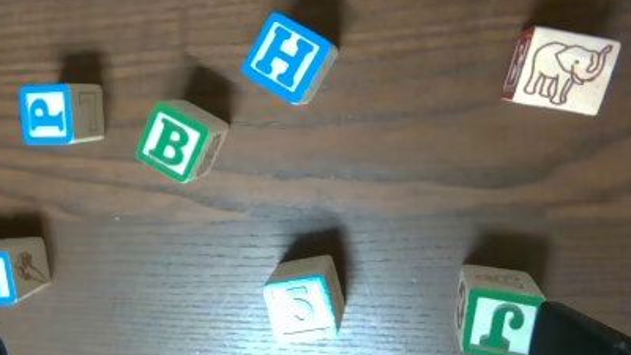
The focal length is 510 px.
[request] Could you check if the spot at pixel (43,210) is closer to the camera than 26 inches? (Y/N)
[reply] Y
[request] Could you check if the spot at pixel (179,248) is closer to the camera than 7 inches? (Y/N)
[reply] N
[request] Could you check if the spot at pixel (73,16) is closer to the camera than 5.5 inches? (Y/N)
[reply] N
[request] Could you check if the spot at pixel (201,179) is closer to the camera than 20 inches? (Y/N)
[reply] Y
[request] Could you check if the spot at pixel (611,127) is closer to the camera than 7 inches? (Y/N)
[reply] N
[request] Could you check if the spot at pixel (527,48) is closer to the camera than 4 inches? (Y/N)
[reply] N
